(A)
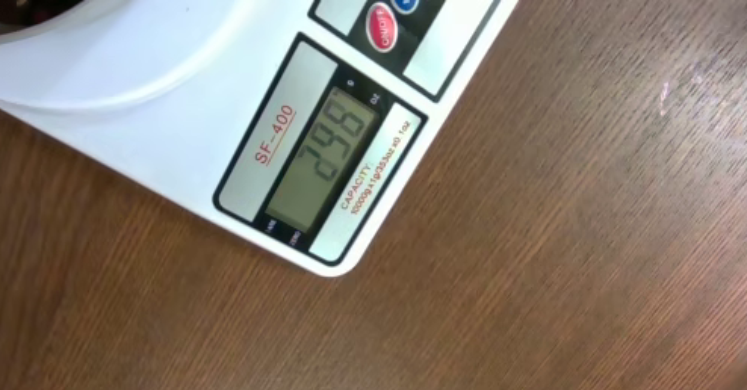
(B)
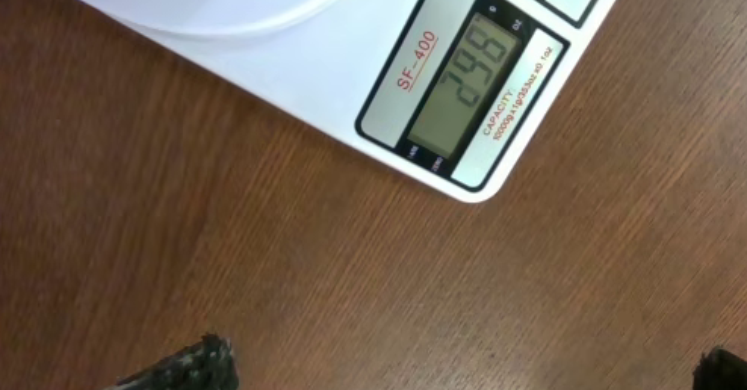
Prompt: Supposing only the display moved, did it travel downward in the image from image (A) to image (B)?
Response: No

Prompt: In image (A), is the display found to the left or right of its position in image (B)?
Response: Left

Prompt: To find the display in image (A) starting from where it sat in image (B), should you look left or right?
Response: Left

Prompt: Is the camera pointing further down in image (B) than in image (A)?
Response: Yes

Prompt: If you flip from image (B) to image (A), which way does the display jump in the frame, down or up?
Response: Down

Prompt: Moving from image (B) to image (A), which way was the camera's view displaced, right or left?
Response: Right

